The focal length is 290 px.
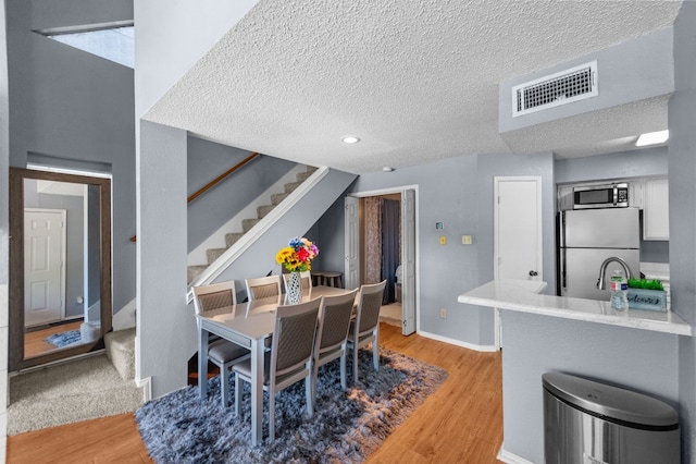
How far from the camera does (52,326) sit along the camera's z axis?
8.91 ft

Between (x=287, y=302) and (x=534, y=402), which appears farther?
(x=287, y=302)

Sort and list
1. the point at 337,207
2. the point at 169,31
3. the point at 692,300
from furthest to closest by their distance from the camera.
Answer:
the point at 337,207
the point at 169,31
the point at 692,300

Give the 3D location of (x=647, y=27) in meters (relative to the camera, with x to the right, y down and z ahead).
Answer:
(1.33, -0.91, 1.27)

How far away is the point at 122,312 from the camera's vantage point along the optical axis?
9.77 feet

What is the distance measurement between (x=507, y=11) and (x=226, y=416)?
287 cm

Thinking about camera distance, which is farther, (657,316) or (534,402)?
(534,402)

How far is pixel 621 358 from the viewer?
1.38 meters

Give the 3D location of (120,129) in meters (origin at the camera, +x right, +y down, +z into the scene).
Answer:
(-2.47, -1.11, 3.10)

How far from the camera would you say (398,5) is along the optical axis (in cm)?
114

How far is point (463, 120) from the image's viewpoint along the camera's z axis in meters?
2.33

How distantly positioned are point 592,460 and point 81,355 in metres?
3.87

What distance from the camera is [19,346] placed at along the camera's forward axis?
2.41 meters

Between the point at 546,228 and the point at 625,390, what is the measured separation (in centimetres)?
216

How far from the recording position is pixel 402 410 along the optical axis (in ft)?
7.23

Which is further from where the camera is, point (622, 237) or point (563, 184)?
point (563, 184)

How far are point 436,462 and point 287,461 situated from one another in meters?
0.89

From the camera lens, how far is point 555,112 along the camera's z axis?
158cm

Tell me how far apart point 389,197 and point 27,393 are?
494cm

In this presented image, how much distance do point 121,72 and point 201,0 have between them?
237 cm

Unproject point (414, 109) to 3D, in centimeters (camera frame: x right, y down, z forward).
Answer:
(50, -91, 213)

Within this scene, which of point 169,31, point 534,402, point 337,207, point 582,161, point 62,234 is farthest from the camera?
point 337,207

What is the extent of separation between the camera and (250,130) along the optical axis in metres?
2.57
